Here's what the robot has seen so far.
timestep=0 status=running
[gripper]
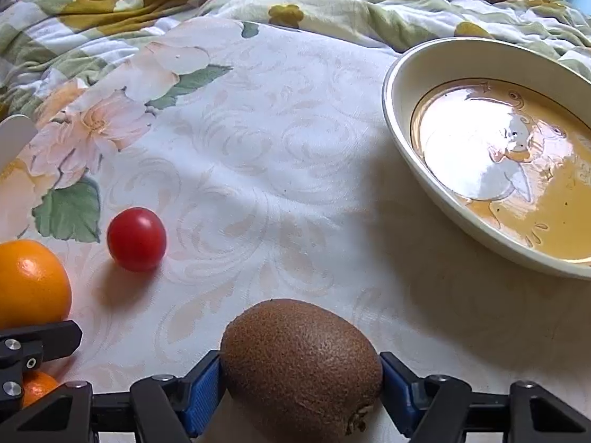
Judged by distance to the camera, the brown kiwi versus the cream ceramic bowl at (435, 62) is closer.
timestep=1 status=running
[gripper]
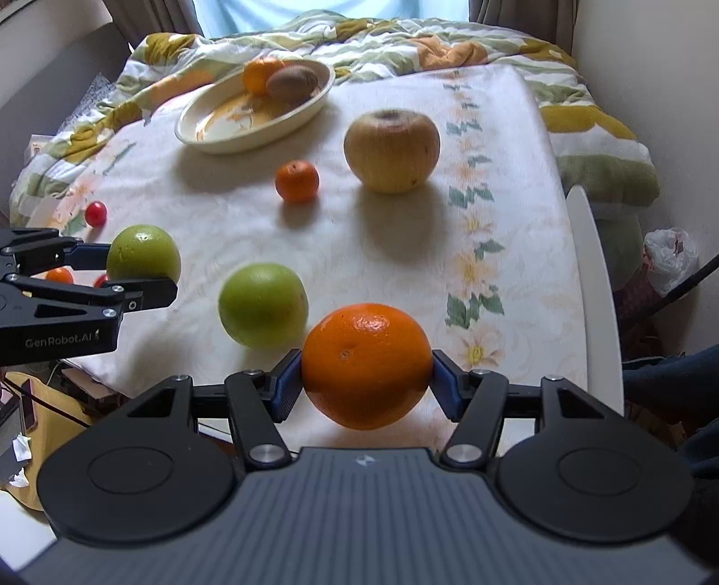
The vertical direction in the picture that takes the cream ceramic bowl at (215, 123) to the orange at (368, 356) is down.
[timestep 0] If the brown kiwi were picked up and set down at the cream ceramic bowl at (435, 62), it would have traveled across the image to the right.
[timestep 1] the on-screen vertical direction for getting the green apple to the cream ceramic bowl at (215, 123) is up
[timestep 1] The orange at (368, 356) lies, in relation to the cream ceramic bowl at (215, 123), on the right side of it in the image.
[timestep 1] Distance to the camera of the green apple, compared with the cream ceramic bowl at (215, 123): closer.
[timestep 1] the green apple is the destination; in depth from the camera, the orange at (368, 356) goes farther
